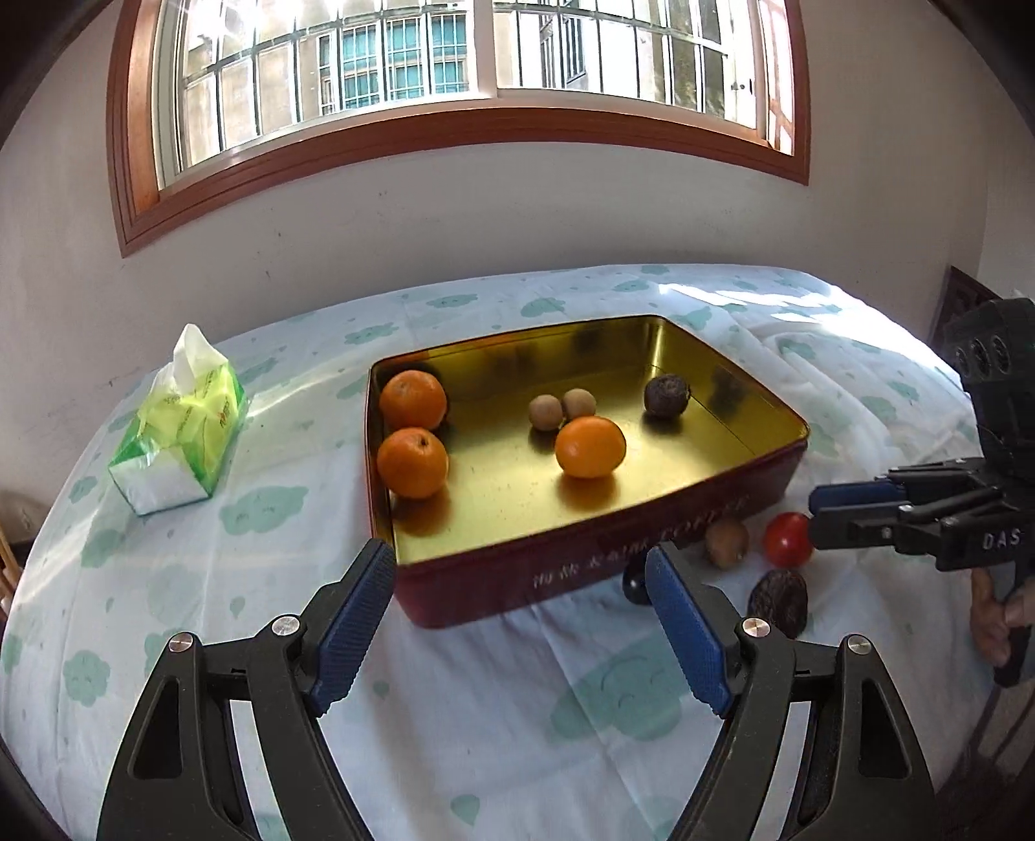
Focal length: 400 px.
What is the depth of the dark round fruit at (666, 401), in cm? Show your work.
True span ≈ 3.2 cm
Endpoints: (666, 374), (666, 418)
Span in the image = 418 - 374 = 44 px
Distance = focal length * true span / span in the image = 400 * 3.2 / 44 = 29.1 cm
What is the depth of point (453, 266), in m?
0.65
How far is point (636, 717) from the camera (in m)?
0.13
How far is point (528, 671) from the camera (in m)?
0.15
